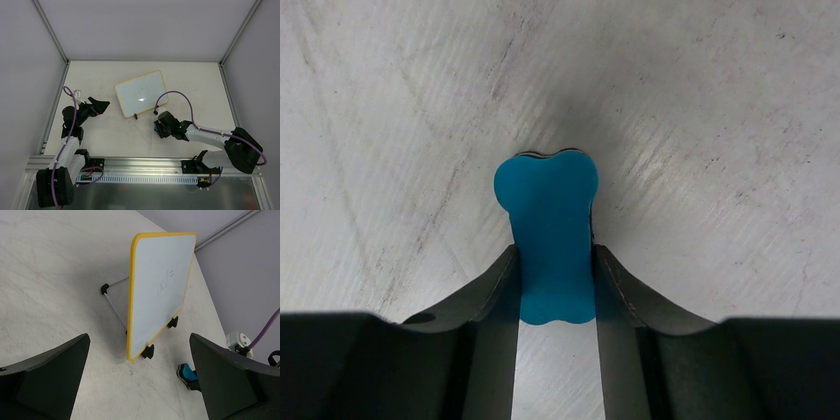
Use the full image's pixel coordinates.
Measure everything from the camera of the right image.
Give the depth of the spot at pixel (789, 116) relative to the camera. Roughly is fine. Write numbers in words.
Six inches
Give the depth of the spot at pixel (729, 171) relative to the camera. Roughly is fine. Write numbers in words.
Six inches
Give the depth of the spot at pixel (649, 228) relative to the camera. Roughly is fine. Write numbers in words.
Six inches
Give the depth of the small blue eraser located at (549, 236) relative to the camera. Roughly is fine. Write numbers in words.
Five inches
Give the depth of the spot at pixel (807, 231) relative to the camera. Roughly is fine. Write numbers in words.
Six inches
Give the depth of the spot at pixel (596, 56) relative to the camera. Roughly is fine. Write numbers in words.
Five inches
